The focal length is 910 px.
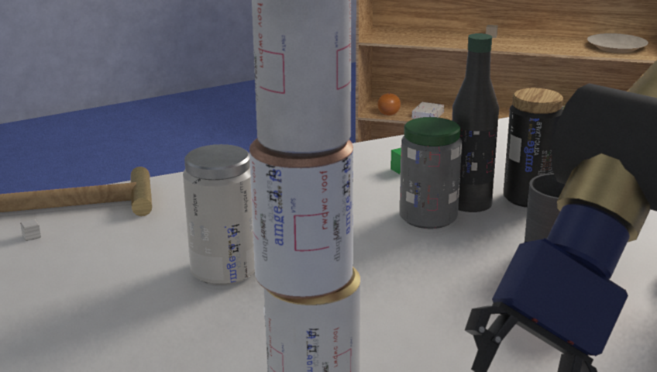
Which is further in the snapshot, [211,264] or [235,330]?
[211,264]

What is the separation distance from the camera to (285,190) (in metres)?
0.620

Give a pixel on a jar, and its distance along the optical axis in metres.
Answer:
(430, 172), 1.123 metres

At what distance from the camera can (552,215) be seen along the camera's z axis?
1037mm

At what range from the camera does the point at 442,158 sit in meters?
1.117

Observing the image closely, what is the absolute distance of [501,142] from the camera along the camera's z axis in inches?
56.69

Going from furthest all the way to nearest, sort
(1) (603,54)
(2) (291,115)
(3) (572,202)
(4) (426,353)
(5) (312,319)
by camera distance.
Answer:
1. (1) (603,54)
2. (4) (426,353)
3. (3) (572,202)
4. (5) (312,319)
5. (2) (291,115)

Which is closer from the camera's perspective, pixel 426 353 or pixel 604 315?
pixel 604 315

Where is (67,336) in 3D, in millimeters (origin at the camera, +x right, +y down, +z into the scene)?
(-271, 156, 940)

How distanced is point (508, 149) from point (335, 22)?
0.666 meters

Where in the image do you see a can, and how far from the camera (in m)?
(302,221), 0.628 m

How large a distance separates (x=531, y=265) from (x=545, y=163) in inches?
20.51

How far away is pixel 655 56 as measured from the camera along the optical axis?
2.614 meters

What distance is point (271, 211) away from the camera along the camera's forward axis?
63.2 cm

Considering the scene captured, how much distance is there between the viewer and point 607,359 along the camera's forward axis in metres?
0.897

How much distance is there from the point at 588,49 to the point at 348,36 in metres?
2.239

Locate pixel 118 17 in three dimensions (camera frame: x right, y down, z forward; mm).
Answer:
(-851, -684, 3678)

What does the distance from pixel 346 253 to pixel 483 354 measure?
0.133 meters

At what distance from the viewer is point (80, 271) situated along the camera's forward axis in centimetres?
106.6
